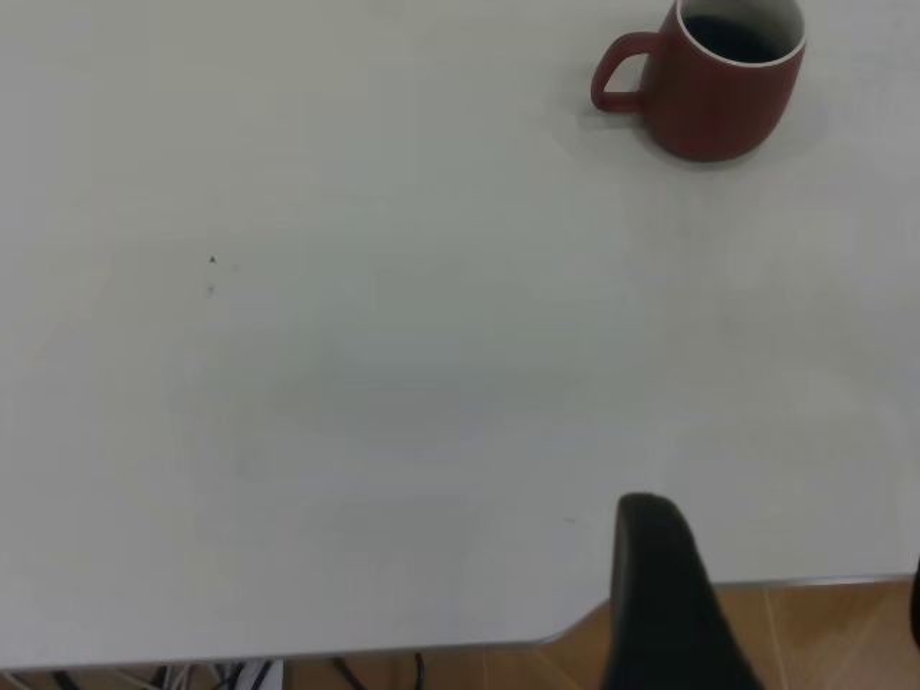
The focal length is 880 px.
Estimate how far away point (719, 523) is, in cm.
48.1
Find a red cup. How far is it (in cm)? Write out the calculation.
Position in the image: (710, 107)
Edges: (592, 80), (794, 80)
Apparent span = 794 - 592 = 202 px
Actual span ≈ 12.3 cm
Distance from the camera = focal length × actual span / apparent span = 880 × 12.3 / 202 = 53.6 cm
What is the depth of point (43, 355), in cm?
51.3
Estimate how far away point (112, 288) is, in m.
0.53
